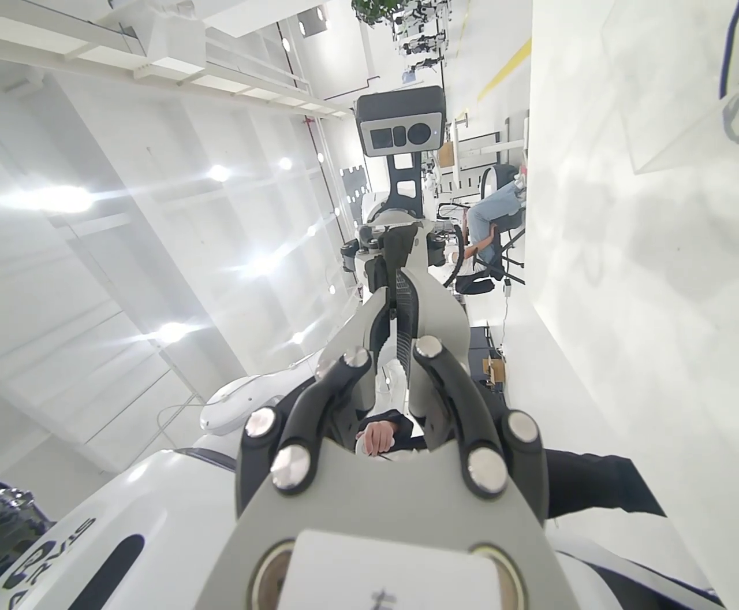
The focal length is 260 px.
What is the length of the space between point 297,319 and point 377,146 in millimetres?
5795

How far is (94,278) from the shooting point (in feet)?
11.618

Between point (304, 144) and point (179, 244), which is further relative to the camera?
point (304, 144)

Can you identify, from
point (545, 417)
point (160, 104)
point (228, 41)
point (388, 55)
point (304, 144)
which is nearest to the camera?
point (545, 417)

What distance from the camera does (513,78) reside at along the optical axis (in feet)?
8.267

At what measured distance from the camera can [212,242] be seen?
424.2 cm

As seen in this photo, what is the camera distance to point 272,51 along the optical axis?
508.2cm

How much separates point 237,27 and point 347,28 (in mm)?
2223

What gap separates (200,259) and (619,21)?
16.599 ft

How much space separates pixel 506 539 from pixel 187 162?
5.583 metres

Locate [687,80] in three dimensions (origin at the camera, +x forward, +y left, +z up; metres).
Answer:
(0.138, -0.160, 0.111)

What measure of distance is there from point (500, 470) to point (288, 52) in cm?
761.2

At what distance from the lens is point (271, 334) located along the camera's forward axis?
499.8 cm

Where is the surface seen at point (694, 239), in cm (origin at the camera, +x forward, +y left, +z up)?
(14.3, -16.9, 2.6)

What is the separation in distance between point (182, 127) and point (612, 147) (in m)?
5.718

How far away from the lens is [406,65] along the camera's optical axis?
5384 mm

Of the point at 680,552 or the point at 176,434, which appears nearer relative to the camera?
the point at 680,552

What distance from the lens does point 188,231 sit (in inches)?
156.30

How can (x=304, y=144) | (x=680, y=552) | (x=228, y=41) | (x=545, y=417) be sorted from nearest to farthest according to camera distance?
(x=680, y=552), (x=545, y=417), (x=228, y=41), (x=304, y=144)

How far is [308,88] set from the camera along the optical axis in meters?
5.798

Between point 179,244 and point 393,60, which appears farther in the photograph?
point 393,60

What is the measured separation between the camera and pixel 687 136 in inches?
5.57

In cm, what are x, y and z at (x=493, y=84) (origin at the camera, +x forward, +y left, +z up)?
(320.5, -127.6, 251.0)
